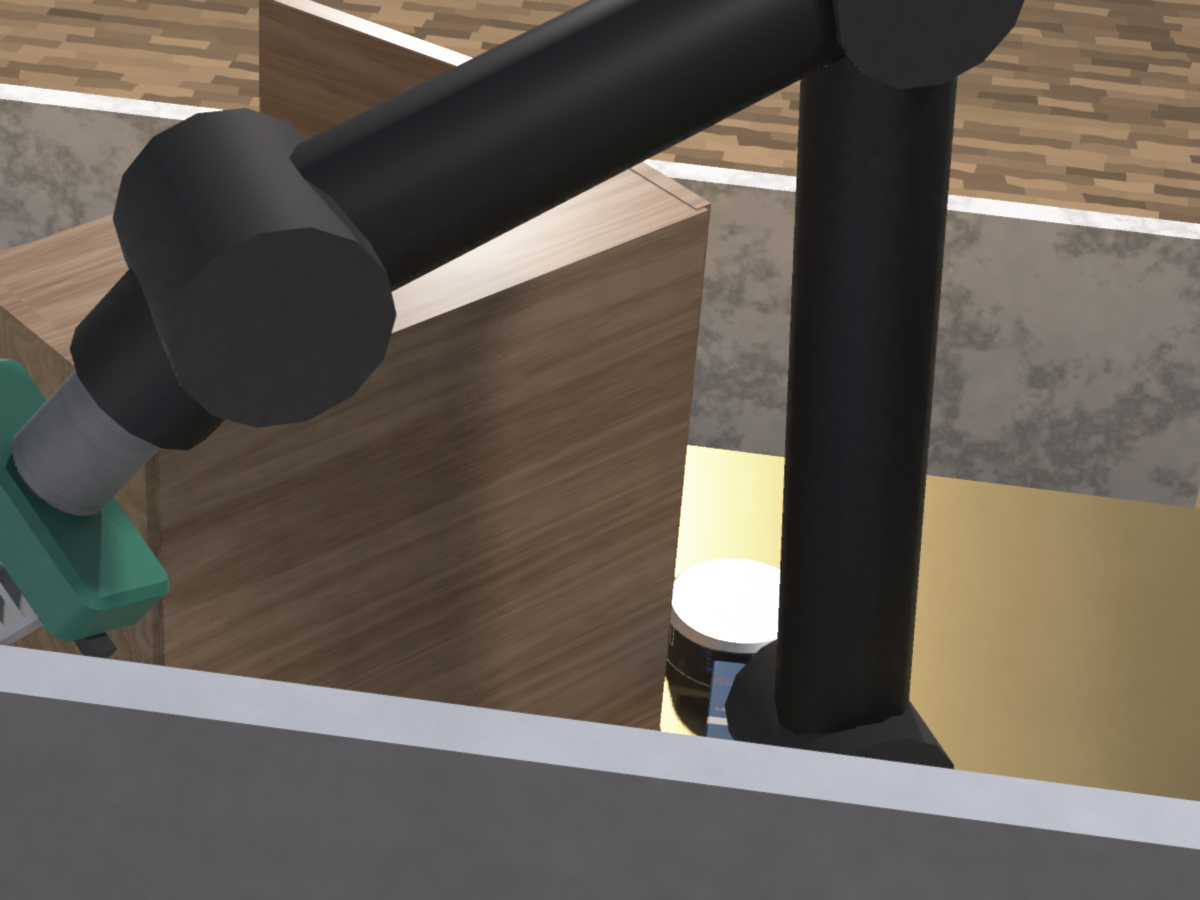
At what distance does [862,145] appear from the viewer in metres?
1.19

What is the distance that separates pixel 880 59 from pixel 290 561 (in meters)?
0.37

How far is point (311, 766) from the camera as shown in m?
0.81

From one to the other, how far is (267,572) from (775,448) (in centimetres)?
73.4

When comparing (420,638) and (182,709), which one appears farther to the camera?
(420,638)

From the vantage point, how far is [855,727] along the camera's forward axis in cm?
136.9

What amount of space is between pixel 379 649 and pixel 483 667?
3.09 inches

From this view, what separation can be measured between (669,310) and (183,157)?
0.40 meters

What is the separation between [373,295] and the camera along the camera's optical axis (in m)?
1.04

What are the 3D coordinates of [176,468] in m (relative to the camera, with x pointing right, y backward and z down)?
(-0.180, -1.238, 0.008)

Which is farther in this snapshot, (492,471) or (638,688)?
(638,688)

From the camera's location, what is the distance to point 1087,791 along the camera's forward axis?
807 mm

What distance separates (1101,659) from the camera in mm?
1659

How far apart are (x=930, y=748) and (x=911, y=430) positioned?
0.18 metres

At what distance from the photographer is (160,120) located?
1906 mm

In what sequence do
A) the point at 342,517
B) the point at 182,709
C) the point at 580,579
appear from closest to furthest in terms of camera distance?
the point at 182,709 → the point at 342,517 → the point at 580,579

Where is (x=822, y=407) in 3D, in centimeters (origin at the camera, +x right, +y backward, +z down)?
(9.7, -126.9, -1.9)

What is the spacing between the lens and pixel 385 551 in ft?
4.45

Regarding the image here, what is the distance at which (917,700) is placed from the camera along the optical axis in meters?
1.62

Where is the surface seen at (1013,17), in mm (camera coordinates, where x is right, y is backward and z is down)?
(164, -1152, -171)

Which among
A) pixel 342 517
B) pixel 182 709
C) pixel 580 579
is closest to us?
pixel 182 709

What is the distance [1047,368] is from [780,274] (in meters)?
0.19
